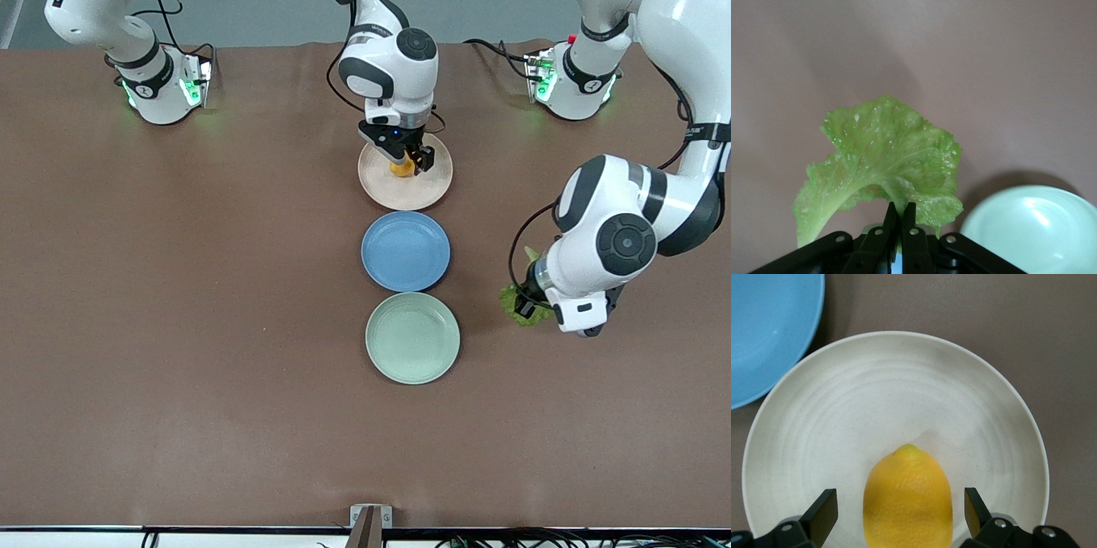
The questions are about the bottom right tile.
- i need the depth for the beige-pink plate @ (903, 400)
- 6.7 inches
- Tell me the distance from the viewpoint to point (1018, 397).
- 5.9 inches
- depth of the yellow-orange lemon @ (909, 499)
- 5.2 inches
- Depth to point (985, 443), please.
- 6.7 inches
- Along the optical axis, what's the offset from point (923, 502) to point (867, 368)?
- 1.2 inches
